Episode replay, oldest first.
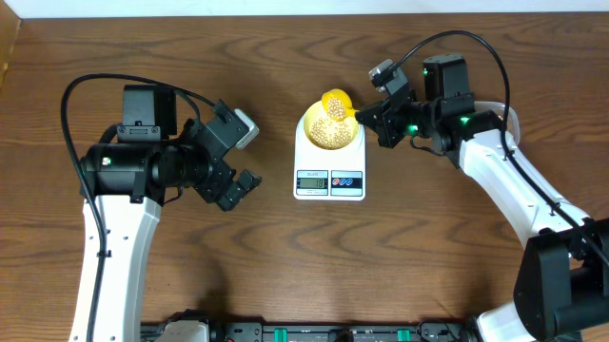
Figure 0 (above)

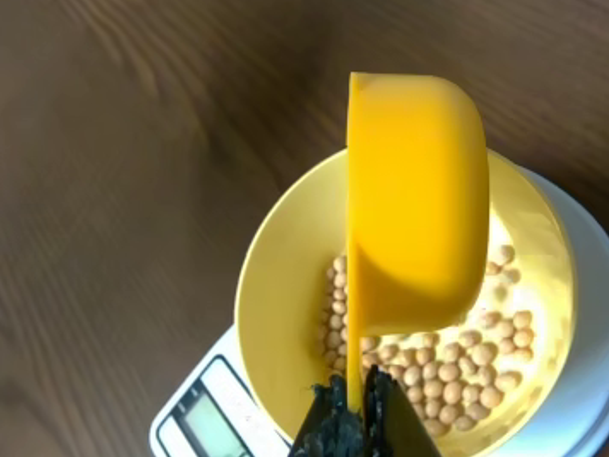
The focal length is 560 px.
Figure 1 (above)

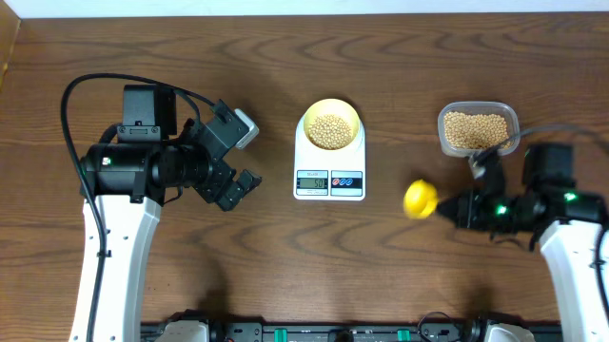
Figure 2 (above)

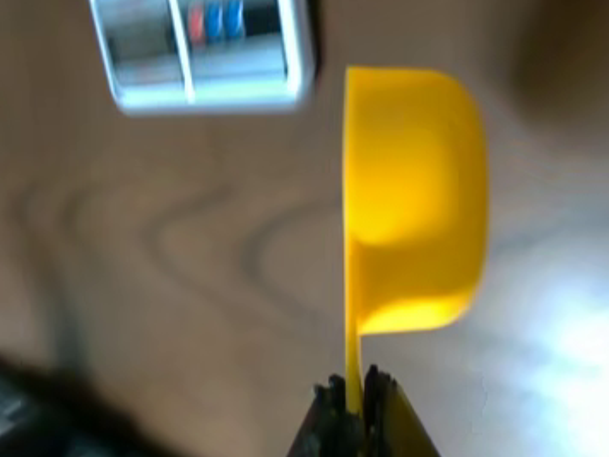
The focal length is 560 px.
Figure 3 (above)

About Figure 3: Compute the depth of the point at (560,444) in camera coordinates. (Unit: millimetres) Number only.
212
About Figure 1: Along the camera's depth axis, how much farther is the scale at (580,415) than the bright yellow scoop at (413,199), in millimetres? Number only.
84
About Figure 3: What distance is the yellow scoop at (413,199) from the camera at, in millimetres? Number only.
99
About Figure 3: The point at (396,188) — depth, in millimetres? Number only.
99
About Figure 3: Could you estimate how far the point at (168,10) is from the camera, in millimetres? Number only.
284
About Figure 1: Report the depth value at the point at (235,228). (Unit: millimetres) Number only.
336
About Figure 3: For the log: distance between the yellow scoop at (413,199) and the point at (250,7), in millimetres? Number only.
180
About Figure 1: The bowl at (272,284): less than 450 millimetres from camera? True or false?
True.
